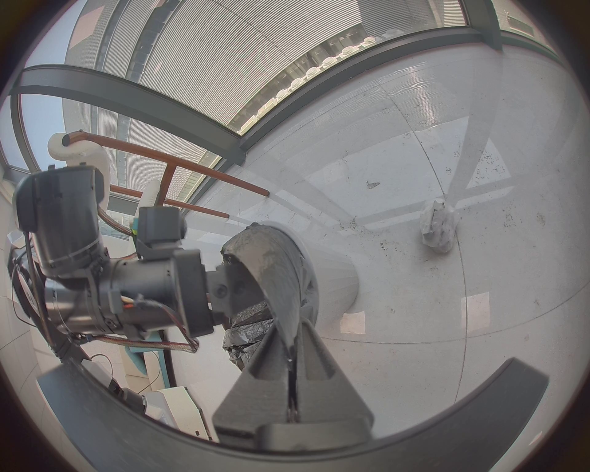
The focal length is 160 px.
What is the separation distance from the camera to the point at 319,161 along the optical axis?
48.3 cm

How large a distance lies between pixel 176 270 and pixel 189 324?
31 mm

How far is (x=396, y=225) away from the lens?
0.329m

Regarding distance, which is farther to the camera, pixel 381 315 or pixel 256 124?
pixel 256 124

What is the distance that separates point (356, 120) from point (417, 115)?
0.185m

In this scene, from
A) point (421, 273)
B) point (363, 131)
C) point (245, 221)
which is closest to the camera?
point (421, 273)

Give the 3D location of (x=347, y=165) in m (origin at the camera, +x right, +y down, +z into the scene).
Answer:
(0.154, -0.204, 0.419)

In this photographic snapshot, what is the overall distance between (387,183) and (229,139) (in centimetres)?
78.8

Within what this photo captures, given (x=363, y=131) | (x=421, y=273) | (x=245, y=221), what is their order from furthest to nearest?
(x=245, y=221) → (x=363, y=131) → (x=421, y=273)

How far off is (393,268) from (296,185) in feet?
1.279

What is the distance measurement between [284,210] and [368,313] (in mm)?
410

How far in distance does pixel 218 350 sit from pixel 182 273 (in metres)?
0.988

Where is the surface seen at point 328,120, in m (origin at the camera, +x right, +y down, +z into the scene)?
(0.123, -0.402, 0.470)

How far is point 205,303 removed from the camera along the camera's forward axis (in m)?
0.081

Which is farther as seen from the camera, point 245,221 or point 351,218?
point 245,221

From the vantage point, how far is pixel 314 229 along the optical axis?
467 millimetres

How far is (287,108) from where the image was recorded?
0.590 meters

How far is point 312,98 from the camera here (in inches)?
20.98

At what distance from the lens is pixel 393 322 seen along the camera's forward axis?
0.302 metres

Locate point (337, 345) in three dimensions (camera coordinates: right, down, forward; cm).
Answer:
(12.1, 29.9, 37.8)

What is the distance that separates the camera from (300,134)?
548 mm

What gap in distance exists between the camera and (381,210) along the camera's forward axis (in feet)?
1.152
